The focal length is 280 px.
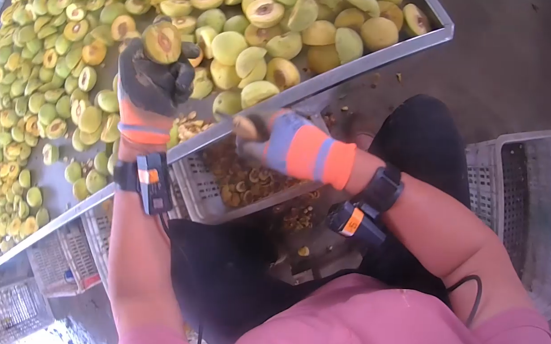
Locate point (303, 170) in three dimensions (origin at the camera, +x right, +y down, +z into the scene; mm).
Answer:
(30, -2, 301)

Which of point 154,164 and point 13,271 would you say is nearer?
point 154,164

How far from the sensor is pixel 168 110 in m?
0.324

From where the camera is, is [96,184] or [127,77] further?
[96,184]

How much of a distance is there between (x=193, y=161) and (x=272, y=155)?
0.452 metres

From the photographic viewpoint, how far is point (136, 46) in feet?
0.883

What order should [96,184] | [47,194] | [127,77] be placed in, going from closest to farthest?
[127,77]
[96,184]
[47,194]

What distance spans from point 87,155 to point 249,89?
1.453 ft

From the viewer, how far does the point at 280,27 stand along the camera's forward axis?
417 mm

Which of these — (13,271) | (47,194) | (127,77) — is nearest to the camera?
(127,77)

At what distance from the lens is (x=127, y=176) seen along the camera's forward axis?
296 mm

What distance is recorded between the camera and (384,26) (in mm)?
349

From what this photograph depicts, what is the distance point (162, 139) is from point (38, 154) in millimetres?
642

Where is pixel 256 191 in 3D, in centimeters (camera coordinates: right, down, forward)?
(-5.3, 5.6, 76.6)

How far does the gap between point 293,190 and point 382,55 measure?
1.115ft

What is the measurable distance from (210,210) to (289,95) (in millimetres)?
402

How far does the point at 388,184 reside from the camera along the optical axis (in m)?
0.274

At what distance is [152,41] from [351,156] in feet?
0.859

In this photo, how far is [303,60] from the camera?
425 millimetres

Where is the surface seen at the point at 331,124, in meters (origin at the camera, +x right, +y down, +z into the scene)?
(0.173, -0.147, 0.832)

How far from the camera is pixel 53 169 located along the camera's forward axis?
578 mm

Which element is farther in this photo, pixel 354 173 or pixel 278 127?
pixel 278 127

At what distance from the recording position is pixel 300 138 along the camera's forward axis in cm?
30.4
